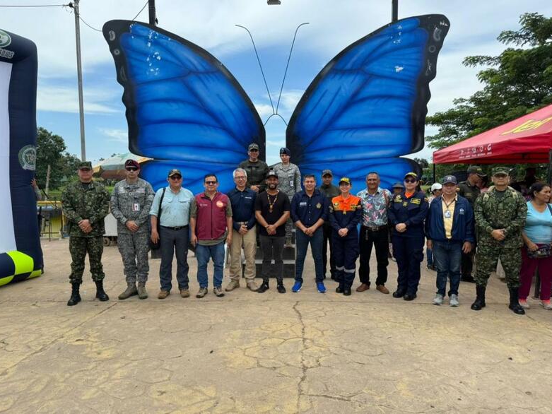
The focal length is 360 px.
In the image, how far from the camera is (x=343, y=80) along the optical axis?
5442mm

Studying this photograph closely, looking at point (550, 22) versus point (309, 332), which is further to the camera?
point (550, 22)

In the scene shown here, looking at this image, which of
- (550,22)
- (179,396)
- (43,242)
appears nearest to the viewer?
(179,396)

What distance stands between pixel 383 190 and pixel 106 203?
3.63 meters

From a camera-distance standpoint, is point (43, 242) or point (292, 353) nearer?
point (292, 353)

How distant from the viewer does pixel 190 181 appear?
227 inches

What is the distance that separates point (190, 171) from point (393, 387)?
14.2 feet

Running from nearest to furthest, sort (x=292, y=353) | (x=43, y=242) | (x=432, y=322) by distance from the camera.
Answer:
(x=292, y=353) < (x=432, y=322) < (x=43, y=242)

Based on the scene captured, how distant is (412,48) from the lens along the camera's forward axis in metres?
5.29

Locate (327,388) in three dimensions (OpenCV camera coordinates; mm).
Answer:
(360, 1268, 2502)

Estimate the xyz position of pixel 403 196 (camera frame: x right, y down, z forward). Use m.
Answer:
(1.64, -0.13, 4.61)

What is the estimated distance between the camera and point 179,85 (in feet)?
17.9

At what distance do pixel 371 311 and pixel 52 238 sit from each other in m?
10.4

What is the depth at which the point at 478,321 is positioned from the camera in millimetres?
3821

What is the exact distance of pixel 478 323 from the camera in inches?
148

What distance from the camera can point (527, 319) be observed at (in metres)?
3.91

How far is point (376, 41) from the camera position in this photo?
5.31m

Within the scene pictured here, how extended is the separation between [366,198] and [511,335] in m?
2.21

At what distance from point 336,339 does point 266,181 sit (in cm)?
248

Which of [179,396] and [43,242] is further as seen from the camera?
[43,242]

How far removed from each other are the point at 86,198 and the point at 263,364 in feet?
10.0

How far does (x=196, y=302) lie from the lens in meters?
4.48

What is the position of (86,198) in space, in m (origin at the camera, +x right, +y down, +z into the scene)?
(-2.33, -0.11, 4.43)
